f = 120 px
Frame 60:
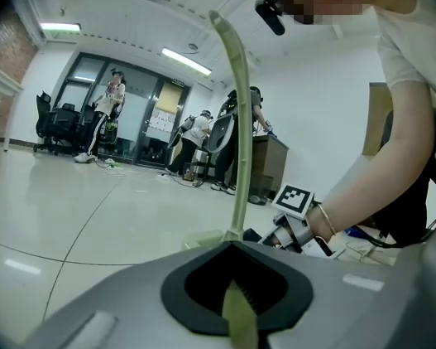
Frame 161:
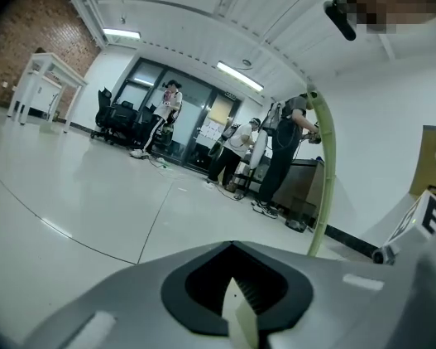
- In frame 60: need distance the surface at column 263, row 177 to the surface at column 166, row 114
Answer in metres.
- 3.1 meters.
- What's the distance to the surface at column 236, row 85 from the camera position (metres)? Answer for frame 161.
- 3.1 meters.
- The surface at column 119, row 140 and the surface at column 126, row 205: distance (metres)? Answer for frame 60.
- 3.1 meters.
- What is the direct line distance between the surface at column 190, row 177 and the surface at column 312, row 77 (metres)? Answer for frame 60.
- 2.4 meters.
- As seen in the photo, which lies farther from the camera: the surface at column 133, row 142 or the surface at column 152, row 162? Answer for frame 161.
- The surface at column 133, row 142.
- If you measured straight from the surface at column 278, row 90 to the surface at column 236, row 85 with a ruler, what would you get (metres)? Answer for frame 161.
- 1.2 meters.
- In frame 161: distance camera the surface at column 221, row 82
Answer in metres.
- 3.1 meters.
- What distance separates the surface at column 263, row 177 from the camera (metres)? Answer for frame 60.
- 1.0 meters.
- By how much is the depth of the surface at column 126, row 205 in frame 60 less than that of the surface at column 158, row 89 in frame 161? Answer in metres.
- 2.5 meters.
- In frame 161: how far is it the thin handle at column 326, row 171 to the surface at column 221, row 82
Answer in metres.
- 3.9 meters.
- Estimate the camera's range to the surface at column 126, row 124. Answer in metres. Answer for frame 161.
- 2.4 meters.
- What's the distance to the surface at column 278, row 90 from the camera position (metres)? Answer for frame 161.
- 2.8 meters.
